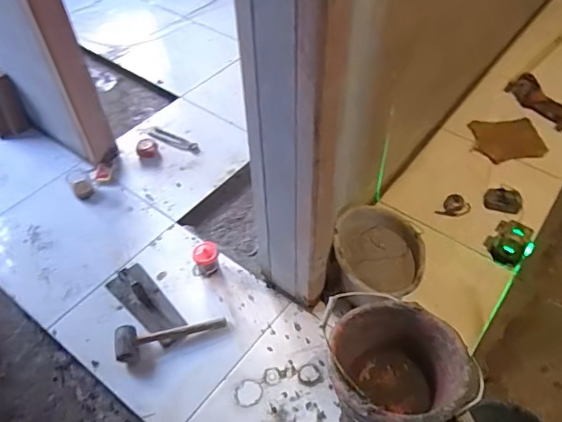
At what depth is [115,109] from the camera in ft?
7.474

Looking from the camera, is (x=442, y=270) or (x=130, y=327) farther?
(x=442, y=270)

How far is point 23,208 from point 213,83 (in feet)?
3.136

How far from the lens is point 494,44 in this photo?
82.19 inches

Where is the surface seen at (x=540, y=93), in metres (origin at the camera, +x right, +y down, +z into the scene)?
(1.084, -0.489, 1.972)

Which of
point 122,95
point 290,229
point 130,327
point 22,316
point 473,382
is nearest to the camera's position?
point 473,382

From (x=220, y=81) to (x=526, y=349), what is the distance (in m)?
1.633

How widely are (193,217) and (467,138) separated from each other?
110.7 centimetres

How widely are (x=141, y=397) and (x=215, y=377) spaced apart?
0.664 ft

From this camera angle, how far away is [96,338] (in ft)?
4.696

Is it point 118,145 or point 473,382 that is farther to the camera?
point 118,145

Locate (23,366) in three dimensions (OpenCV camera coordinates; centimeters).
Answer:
(-74.4, 44.9, 143.0)

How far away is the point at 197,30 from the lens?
8.414ft

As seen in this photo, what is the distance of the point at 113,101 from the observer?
233.0 centimetres

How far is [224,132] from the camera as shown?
2.029 metres

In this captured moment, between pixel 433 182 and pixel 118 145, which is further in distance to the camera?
pixel 118 145

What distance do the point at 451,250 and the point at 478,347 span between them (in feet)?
1.070

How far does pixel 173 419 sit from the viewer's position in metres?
1.252

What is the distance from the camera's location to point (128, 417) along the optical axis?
1.292 meters

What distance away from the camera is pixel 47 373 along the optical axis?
4.590 ft

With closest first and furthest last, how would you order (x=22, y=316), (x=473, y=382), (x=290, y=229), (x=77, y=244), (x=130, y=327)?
(x=473, y=382), (x=290, y=229), (x=130, y=327), (x=22, y=316), (x=77, y=244)

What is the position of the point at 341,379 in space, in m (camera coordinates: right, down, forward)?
(0.132, 0.364, 1.040)

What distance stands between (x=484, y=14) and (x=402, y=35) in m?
0.779
